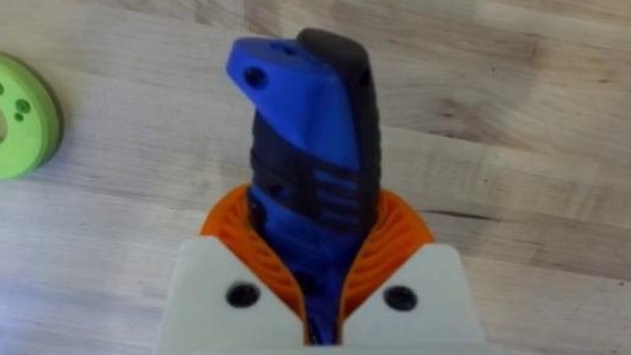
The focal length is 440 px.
distance camera the point at [545, 181]
Report lengths in centimetres. Just the number. Answer: 33.0
What is the depth value of the point at [604, 245]? Report lengths in centimetres. Just the number. Answer: 34.5
From where the camera sits, does the point at [110, 41] lie nearer than the point at [432, 323]? Answer: No
From the camera, how far is the point at [559, 64]? Report lengths in centimetres. Just the number. Answer: 30.3
What's the range from the camera to the point at [47, 332]? Report lengths in centimetres. Just the number. Answer: 37.5
